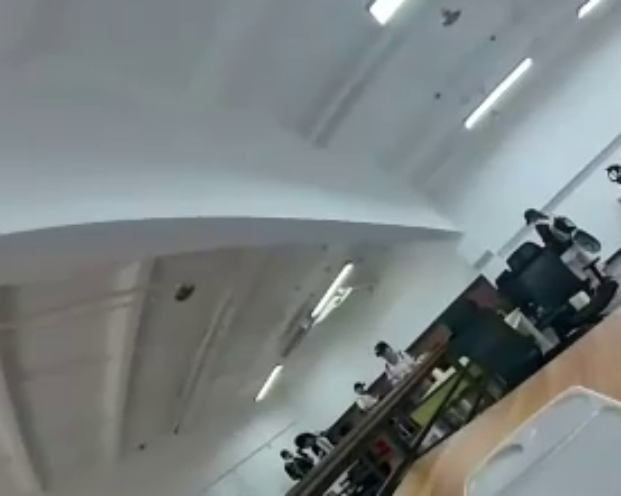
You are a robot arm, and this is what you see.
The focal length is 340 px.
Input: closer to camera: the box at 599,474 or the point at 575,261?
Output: The box at 599,474
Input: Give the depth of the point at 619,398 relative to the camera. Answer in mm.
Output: ~318mm
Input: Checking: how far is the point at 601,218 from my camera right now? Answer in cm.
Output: ~429.1cm
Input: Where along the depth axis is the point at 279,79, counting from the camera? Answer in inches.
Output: ~134.1in
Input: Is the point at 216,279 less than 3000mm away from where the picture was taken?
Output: No
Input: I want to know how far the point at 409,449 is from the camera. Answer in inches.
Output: ~49.5in
